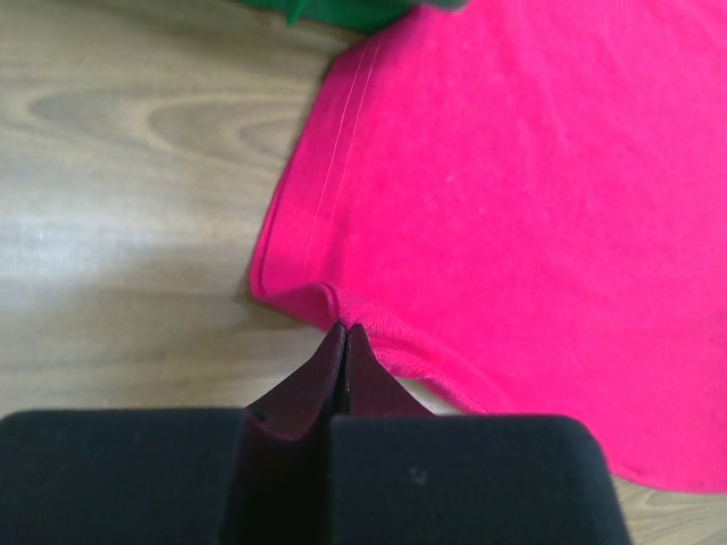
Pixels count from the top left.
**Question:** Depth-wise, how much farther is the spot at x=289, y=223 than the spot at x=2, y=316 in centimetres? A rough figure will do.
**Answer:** approx. 4 centimeters

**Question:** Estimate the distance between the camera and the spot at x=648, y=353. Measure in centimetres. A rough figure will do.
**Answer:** approx. 30 centimeters

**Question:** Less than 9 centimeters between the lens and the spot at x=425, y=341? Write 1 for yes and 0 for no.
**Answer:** 0

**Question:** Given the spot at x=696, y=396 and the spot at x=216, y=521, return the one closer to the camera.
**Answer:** the spot at x=216, y=521

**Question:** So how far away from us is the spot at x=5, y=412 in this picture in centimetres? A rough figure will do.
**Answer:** approx. 15 centimeters

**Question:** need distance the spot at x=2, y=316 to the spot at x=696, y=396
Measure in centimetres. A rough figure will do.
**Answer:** approx. 41 centimeters

